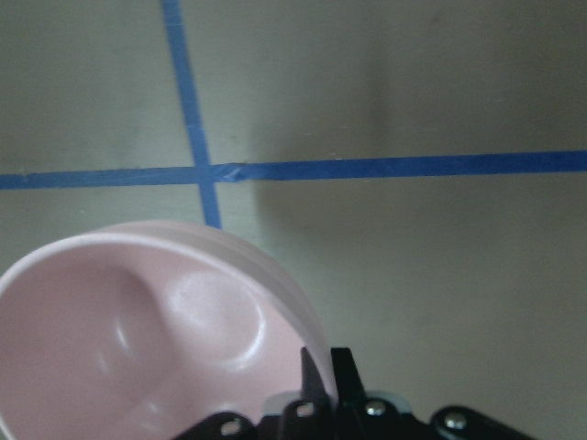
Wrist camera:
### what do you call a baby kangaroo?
a joey

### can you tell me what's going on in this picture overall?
a pale pink cup or bowl is right up close to the camera, next to a black gripper with screws in it. behind it is a plain greyish surface with strips of blue tape crossing over it.

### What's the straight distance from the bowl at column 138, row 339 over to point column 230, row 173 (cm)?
The bowl at column 138, row 339 and point column 230, row 173 are 9.5 centimetres apart.

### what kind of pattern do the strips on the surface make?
they cross each other, making a plus-like shape.

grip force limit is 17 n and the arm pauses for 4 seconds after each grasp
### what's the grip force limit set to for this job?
it's set to 17 n.

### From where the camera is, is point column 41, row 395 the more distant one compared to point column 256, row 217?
No.

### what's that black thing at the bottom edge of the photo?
it looks like the robot's gripper.

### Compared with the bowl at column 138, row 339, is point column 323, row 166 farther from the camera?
Yes.

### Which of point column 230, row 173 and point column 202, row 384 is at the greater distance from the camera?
Of point column 230, row 173 and point column 202, row 384, the more distant from the viewpoint is point column 230, row 173.

